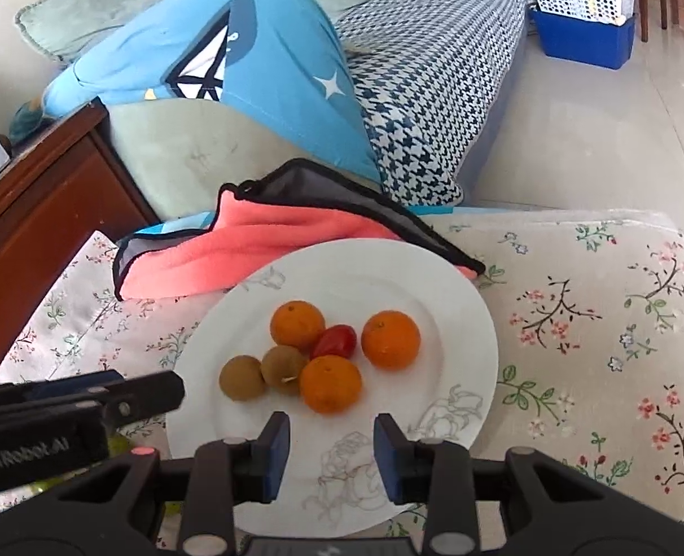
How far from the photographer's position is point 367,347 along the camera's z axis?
0.733ft

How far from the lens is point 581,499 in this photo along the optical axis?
0.209 feet

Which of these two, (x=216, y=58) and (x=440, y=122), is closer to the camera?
(x=216, y=58)

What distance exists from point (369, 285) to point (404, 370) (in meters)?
0.070

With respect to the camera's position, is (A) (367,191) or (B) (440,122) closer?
(A) (367,191)

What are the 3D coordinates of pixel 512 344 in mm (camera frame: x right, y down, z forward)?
(97, 36, 223)

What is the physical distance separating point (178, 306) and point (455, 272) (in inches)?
9.25

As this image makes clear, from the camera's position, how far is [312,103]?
0.322m

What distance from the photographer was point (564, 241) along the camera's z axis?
265mm

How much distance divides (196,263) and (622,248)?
1.085 ft

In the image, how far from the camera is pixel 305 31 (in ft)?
0.951

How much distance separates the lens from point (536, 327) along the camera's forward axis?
22.6 cm

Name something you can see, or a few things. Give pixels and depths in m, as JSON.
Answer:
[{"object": "coral towel", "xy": [244, 249], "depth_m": 0.333}, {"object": "white plate", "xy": [452, 283], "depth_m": 0.246}]

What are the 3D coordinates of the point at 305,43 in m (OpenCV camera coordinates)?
(-0.027, -0.187, 0.295)

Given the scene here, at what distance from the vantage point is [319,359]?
21.8cm

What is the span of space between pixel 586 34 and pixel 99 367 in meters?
1.669

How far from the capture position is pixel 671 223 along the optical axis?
0.247 meters
